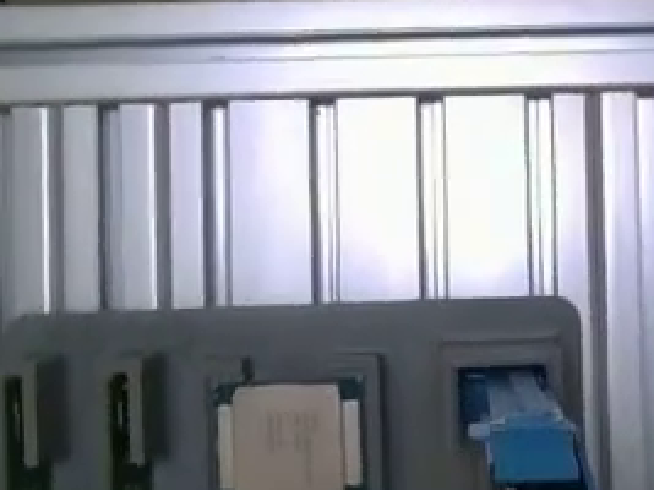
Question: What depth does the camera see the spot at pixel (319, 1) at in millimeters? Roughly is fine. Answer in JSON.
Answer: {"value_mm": 356}

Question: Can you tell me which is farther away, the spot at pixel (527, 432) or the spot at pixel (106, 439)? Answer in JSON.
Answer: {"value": "spot at pixel (106, 439)"}

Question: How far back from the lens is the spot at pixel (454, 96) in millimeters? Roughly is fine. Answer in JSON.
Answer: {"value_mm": 350}

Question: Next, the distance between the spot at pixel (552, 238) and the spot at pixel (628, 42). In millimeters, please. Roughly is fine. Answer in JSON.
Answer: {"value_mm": 78}

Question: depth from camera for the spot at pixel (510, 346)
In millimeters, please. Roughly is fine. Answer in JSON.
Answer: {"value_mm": 321}

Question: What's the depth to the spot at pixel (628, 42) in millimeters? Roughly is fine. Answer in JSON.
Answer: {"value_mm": 341}

